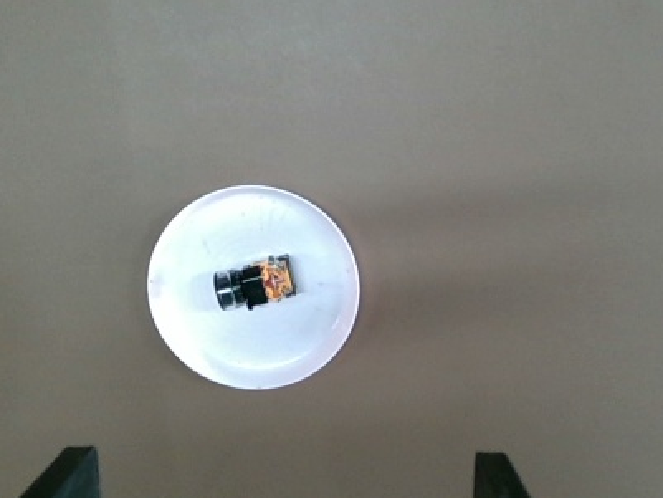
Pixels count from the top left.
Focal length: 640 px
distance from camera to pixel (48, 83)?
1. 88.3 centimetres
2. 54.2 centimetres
2.
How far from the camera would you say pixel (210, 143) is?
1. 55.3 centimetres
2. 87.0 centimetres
1.
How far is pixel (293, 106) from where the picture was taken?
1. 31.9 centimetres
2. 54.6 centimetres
2.
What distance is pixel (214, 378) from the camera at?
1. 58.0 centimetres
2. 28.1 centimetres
1.
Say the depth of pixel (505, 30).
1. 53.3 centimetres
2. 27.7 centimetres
1.
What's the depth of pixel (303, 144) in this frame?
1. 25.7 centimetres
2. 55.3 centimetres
2.
